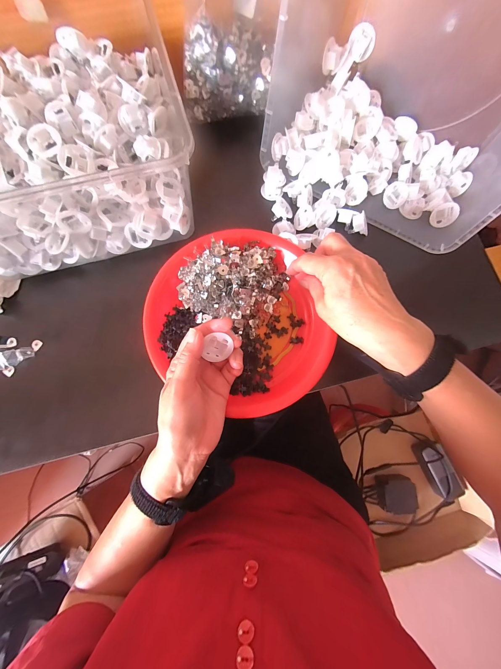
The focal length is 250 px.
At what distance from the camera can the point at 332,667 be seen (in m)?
0.169

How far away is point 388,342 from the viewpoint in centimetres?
20.7

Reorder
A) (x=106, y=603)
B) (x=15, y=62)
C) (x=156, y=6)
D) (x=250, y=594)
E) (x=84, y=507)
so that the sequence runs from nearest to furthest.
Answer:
(x=250, y=594)
(x=106, y=603)
(x=15, y=62)
(x=156, y=6)
(x=84, y=507)

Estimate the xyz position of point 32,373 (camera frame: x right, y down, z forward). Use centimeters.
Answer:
(-27.4, 4.9, 31.0)

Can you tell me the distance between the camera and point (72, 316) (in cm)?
32.3

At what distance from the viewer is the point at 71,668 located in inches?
7.06

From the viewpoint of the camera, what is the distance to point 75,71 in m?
0.307

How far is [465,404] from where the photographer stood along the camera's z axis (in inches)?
7.76

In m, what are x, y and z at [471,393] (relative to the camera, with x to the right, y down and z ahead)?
(0.177, 0.047, 0.197)

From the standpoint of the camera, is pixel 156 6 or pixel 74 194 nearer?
pixel 74 194

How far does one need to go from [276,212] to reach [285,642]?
433mm

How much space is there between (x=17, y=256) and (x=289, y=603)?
0.454m

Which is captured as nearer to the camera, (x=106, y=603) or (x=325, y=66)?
(x=106, y=603)

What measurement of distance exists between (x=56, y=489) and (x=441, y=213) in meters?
1.279

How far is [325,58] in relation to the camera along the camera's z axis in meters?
0.323

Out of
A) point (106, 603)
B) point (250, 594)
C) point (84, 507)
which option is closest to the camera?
point (250, 594)

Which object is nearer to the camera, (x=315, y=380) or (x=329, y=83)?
(x=315, y=380)

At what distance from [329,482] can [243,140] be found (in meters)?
0.592

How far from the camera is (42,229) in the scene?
285mm

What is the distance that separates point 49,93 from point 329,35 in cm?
35.2

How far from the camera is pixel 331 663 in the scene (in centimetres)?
17.1

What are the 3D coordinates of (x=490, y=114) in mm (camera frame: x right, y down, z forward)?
(307, -281, 316)

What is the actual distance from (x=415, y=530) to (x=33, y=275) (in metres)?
0.917
